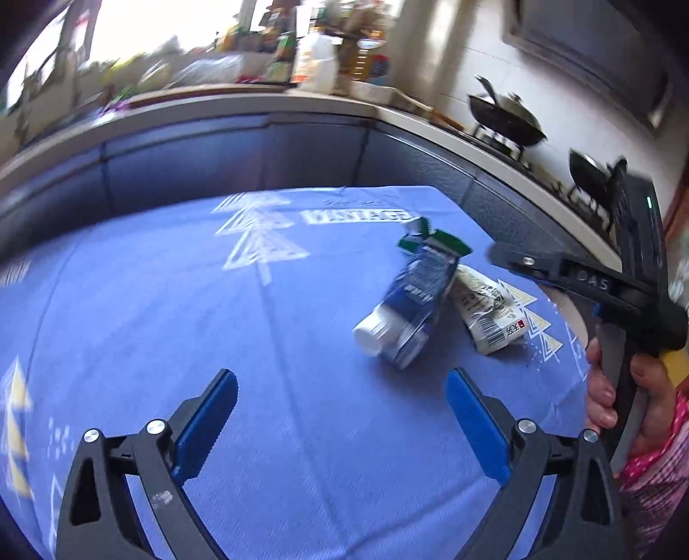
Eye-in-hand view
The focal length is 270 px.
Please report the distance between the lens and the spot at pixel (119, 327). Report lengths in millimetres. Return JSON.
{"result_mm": 168}
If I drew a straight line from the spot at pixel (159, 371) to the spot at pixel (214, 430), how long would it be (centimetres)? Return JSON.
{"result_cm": 11.4}
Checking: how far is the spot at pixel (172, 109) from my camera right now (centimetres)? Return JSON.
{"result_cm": 32.4}
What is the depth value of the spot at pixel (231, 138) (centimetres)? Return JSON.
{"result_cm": 46.9}
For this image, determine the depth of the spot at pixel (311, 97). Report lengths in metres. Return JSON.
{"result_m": 0.520}
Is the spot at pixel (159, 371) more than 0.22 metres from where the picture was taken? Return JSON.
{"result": false}
